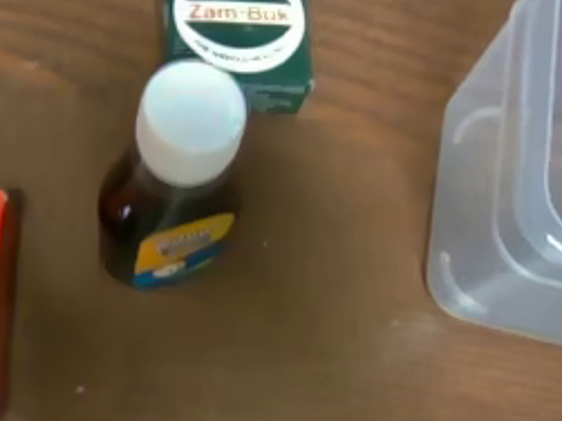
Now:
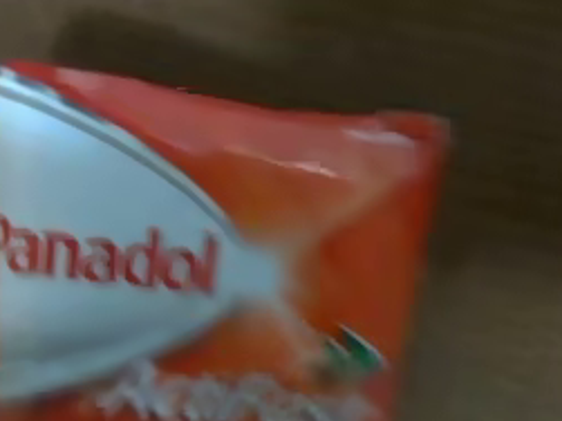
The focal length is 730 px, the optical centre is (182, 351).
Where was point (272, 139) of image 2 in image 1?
out of view
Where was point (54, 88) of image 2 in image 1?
out of view
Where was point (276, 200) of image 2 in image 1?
out of view
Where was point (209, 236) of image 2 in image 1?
out of view
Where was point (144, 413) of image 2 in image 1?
out of view
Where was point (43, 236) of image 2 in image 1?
out of view
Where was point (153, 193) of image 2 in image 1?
out of view
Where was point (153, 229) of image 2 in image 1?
out of view
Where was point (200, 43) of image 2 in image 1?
out of view
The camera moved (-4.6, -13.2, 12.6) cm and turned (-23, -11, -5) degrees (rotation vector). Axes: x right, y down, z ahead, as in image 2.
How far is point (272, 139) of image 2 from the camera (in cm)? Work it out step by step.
Same point in image 1: out of view, so can't triangulate
Depth: about 11.0 cm
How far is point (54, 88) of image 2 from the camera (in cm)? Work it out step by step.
Same point in image 1: out of view, so can't triangulate
Depth: about 11.0 cm
